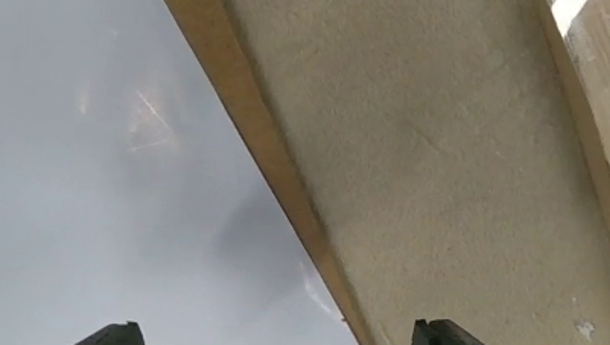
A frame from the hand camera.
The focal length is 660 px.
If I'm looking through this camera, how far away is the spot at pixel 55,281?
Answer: Approx. 19.2cm
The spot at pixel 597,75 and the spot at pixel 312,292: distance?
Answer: Approx. 9.7cm
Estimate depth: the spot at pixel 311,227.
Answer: Approx. 18.4cm
